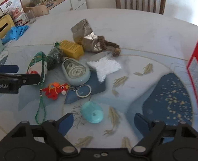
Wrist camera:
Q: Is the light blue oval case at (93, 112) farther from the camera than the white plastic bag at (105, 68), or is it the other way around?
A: the white plastic bag
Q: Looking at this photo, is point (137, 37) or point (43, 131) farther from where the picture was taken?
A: point (137, 37)
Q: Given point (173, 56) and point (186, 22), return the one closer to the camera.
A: point (173, 56)
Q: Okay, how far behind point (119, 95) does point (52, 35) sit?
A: about 19.0 cm
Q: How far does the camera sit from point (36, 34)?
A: about 44.9 cm
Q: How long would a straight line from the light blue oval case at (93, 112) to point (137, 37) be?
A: about 25.4 cm
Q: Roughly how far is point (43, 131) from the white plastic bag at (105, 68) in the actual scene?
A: about 17.5 cm
